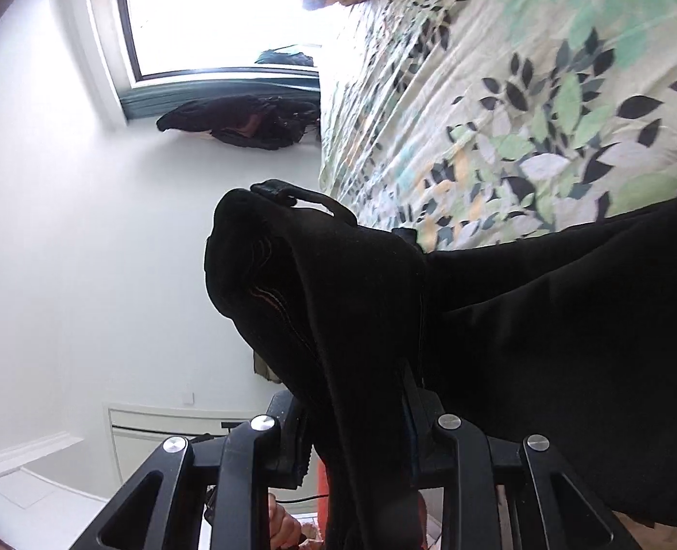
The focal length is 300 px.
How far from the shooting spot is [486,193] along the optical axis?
257mm

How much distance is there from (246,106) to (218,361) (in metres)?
2.070

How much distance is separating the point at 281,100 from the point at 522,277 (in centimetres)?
265.7

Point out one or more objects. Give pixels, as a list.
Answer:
- fabric (349,325)

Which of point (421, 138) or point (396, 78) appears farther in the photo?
point (396, 78)

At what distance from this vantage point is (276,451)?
2.87 inches

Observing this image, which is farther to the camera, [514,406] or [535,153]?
[535,153]

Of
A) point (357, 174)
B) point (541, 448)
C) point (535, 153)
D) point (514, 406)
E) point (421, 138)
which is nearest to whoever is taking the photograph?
point (541, 448)

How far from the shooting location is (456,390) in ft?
0.637

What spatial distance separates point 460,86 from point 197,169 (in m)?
2.528

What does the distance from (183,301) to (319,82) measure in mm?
2302

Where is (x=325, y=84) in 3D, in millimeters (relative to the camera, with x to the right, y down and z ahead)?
(-71, -892, 1188)

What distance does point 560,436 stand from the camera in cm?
10.8

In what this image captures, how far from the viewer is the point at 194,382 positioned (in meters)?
1.903

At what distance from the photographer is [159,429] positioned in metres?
1.724

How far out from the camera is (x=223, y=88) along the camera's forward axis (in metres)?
2.228

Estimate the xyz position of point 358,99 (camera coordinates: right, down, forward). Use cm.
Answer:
(4.6, -45.9, 68.0)

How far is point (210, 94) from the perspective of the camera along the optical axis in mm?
2247
